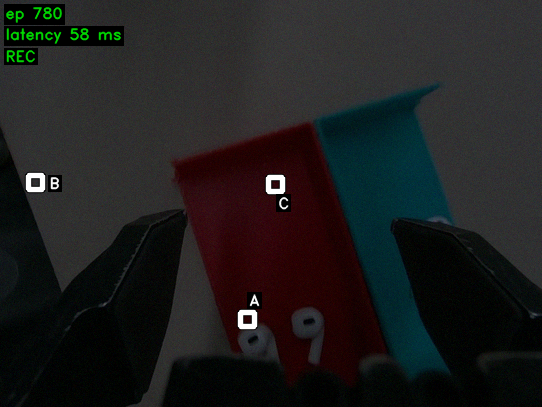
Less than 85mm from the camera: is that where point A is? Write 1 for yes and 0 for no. 0
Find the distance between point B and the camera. approximately 164mm
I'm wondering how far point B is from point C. approximately 120mm
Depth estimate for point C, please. approximately 177mm
